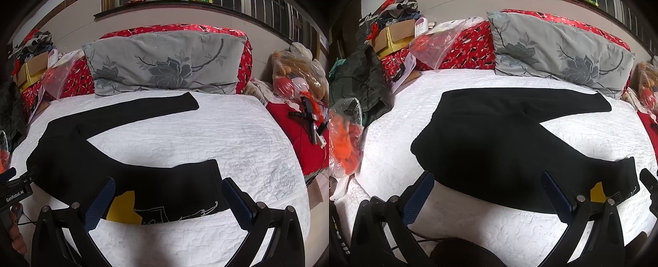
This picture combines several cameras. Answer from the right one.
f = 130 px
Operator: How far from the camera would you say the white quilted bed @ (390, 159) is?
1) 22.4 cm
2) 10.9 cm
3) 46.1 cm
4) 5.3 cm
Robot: 1
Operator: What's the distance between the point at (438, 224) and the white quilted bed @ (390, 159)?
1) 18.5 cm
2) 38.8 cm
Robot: 1
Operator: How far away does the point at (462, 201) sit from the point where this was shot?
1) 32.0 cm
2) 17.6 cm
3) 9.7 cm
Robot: 2
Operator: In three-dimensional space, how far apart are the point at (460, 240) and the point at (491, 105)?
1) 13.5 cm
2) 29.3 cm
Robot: 2
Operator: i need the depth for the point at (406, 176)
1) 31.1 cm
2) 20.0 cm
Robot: 2
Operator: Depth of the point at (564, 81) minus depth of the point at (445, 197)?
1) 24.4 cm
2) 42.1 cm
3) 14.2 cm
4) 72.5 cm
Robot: 1
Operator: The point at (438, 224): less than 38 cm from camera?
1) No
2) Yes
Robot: 2
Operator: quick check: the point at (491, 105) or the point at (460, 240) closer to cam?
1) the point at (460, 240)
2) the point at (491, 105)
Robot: 1
